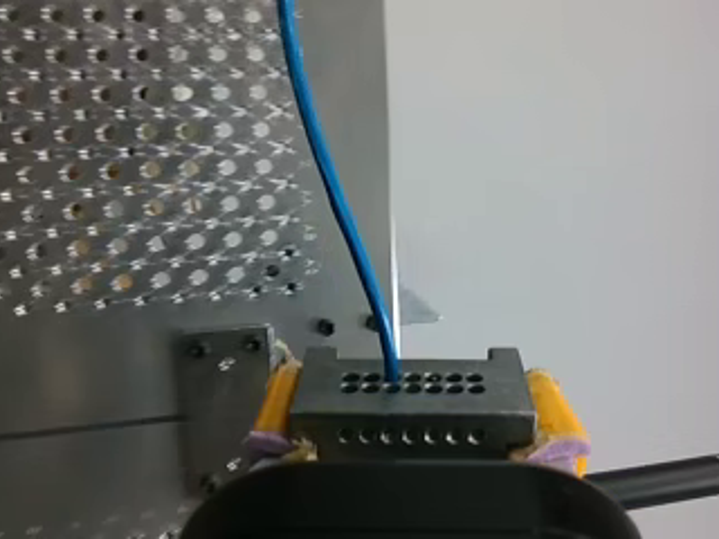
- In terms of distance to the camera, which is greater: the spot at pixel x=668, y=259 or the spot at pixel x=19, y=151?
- The spot at pixel x=668, y=259
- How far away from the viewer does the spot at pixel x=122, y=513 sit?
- ~396 mm
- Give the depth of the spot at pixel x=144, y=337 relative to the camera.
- ~386 mm
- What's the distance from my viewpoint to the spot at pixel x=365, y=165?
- ~394 mm
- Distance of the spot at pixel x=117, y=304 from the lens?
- ~382 mm
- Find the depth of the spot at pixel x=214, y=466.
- ~397 mm
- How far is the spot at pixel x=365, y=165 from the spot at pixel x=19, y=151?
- ~181 mm
